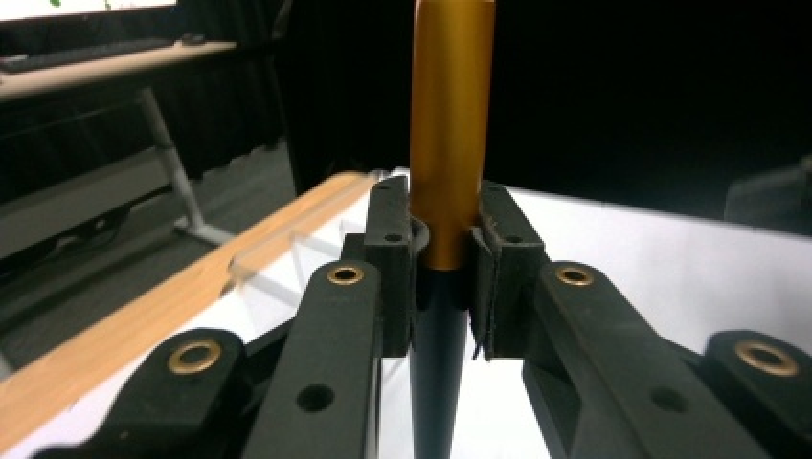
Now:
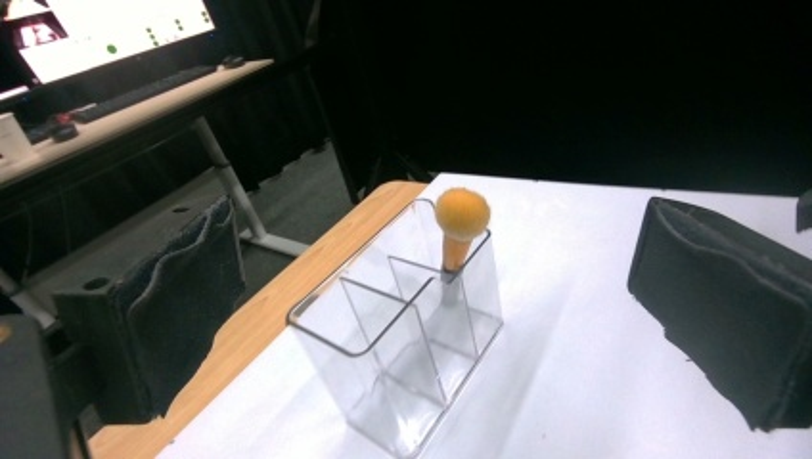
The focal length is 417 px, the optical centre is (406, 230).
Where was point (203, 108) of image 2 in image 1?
[152, 78]
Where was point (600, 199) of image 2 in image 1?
[544, 209]
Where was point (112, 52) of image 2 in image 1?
[55, 5]
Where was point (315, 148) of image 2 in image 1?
[267, 145]
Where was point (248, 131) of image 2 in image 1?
[198, 116]
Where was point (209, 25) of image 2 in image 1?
[171, 1]
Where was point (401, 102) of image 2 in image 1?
[362, 107]
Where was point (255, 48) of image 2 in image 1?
[217, 32]
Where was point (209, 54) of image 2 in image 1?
[167, 30]
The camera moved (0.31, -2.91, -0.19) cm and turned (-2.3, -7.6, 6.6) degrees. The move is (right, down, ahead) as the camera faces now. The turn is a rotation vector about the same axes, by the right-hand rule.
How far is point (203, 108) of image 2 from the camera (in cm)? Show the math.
Match in image 1: (152, 78)
Lens distortion: small
Without the rotation = (152, 78) rotated by (2.3, 7.6, -6.6) degrees = (204, 96)
Disparity in y = 96 - 108 = -12 px
Pixels from centre = 96 - 230 = -134 px
Depth = (focal length · move down - pixels from centre · move ahead) / disparity = (417 · (-2.91) - (-134) · (-0.19)) / (-12) = (-1213.47 - 25.46) / (-12) = -1238.93 / (-12) = 103.2 cm
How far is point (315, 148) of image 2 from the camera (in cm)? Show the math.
Match in image 1: (267, 145)
Lens distortion: small
Without the rotation = (267, 145) rotated by (2.3, 7.6, -6.6) degrees = (316, 144)
Disparity in y = 144 - 148 = -4 px, too small to triangulate
Depth ≈ 262.3 cm
